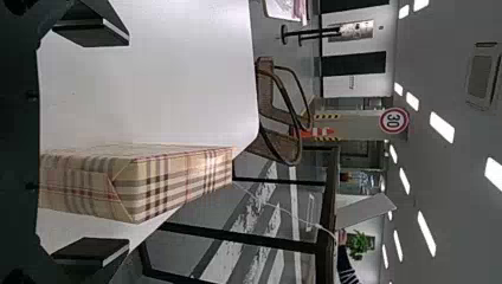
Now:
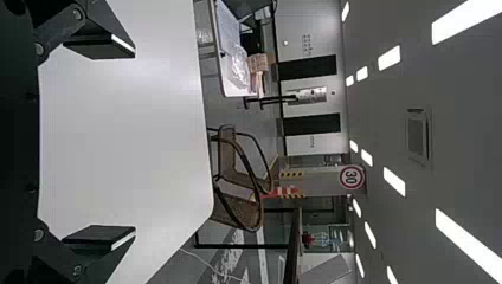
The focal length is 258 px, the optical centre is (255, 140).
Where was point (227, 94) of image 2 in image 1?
[271, 13]
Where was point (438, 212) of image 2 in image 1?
[491, 161]
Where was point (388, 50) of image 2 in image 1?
out of view
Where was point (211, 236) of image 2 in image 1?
[247, 169]
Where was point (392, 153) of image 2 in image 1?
[445, 96]
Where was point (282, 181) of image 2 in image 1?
[317, 123]
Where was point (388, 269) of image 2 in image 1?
[420, 214]
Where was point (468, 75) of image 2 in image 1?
out of view
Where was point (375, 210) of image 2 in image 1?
[415, 156]
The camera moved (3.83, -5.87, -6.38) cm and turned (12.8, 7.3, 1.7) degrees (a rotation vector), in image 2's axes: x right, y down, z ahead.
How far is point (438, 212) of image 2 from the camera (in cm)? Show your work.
In image 1: (491, 161)
Lens distortion: small
With the camera's turn undone = (491, 161) rotated by (-12.8, -7.3, -1.7) degrees = (445, 210)
Disparity in x = 445 - 438 = 7 px, too small to triangulate
Estimated depth ≈ 336.2 cm
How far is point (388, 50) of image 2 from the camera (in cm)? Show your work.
In image 1: out of view, so can't triangulate
Estimated depth ≈ 492.7 cm
